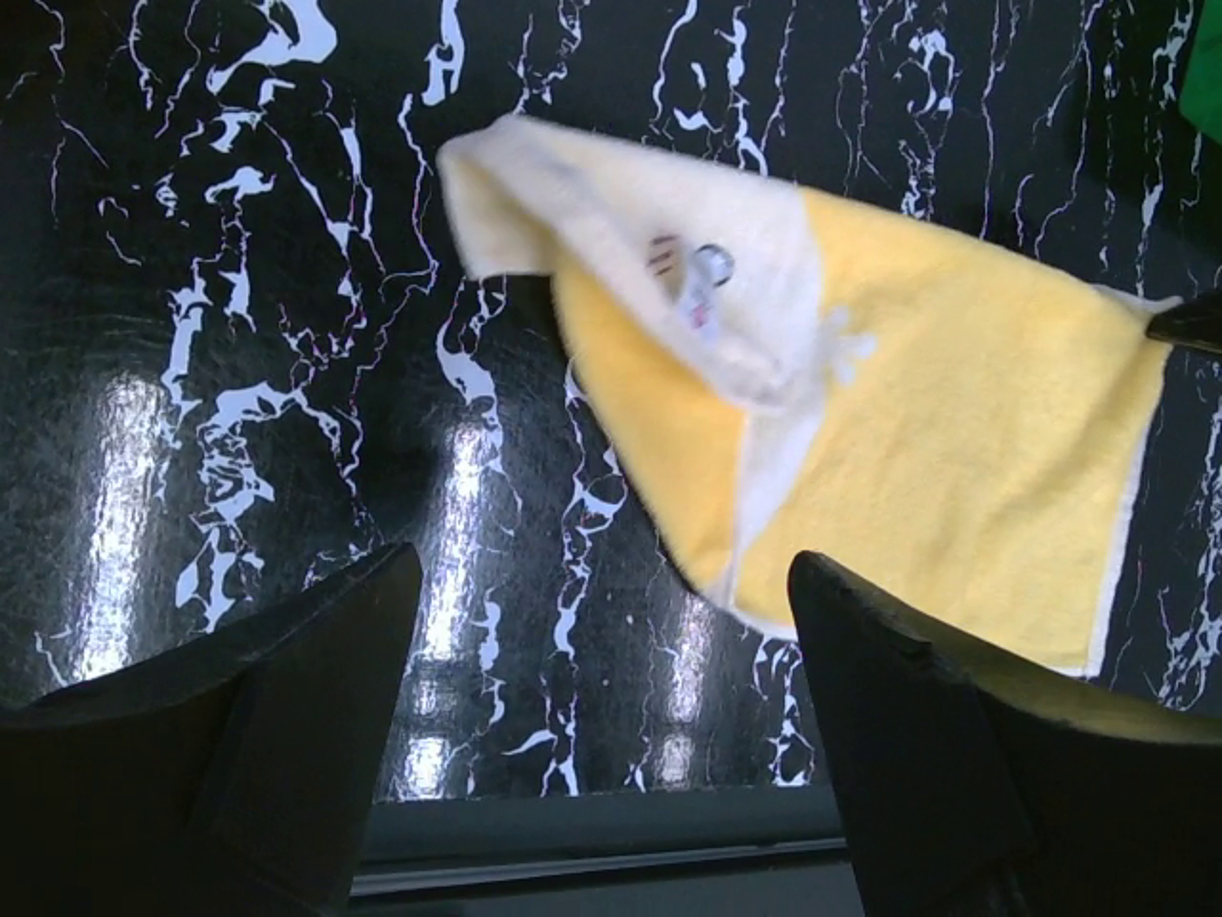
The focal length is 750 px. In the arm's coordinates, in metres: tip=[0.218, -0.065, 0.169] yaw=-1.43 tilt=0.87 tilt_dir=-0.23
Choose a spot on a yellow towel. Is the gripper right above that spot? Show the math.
Yellow towel: at (816, 371)
Going straight down, the gripper lands at: (445, 485)
Error right in the picture ~ 0.170 m
Error up in the picture ~ 0.050 m
Picture right, in the arm's axes = (cos(yaw), sin(yaw)) = (cos(-1.43), sin(-1.43)) = (0.140, -0.990)
Picture up, in the arm's axes = (-sin(yaw), cos(yaw)) = (0.990, 0.140)
Move = error right * picture right + error up * picture up = 0.170 * (0.140, -0.990) + 0.050 * (0.990, 0.140) = (0.073, -0.161) m
Goal = tip + move = (0.218, -0.065) + (0.073, -0.161) = (0.291, -0.226) m
Distance to move = sqrt(0.073**2 + (-0.161)**2) = 0.177 m
Lined up (within 0.02 m)? 0.177 >= 0.02, so no
